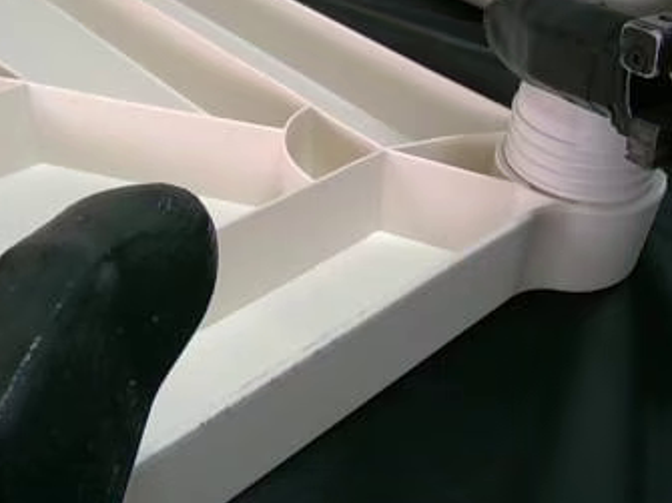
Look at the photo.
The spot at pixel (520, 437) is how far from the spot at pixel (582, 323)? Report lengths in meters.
0.043 m
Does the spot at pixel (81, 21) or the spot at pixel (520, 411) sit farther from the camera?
the spot at pixel (81, 21)
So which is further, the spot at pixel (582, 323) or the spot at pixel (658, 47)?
the spot at pixel (582, 323)
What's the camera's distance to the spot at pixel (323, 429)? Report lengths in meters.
0.190 m
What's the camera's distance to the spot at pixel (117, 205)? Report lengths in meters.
0.086 m
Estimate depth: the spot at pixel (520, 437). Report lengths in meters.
0.192 m
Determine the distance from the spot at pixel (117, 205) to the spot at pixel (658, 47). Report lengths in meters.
0.133 m
